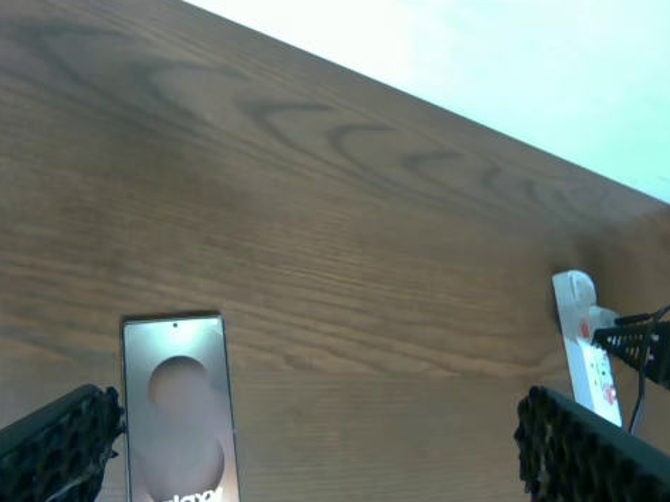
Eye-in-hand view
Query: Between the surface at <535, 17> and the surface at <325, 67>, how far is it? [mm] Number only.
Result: 230
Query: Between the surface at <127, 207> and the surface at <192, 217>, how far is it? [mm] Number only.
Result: 53
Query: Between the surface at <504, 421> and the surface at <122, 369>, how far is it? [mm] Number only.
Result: 405
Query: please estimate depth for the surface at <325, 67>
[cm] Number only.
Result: 53.1
